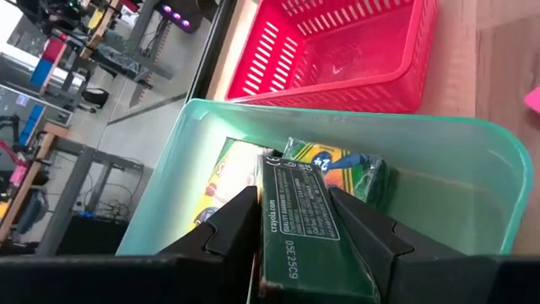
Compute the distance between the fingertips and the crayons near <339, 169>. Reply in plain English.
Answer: approx 6.1 centimetres
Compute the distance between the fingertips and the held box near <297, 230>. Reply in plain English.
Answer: approx 3.0 centimetres
